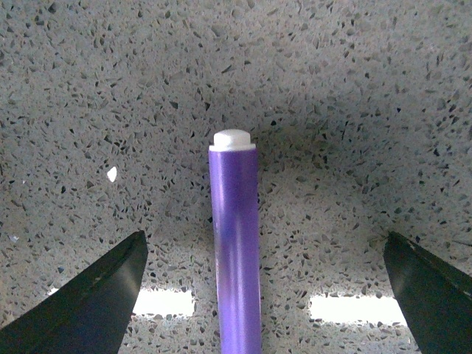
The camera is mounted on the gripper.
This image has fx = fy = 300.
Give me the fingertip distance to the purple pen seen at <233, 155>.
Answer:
Around 33 millimetres to the purple pen seen at <233, 155>.
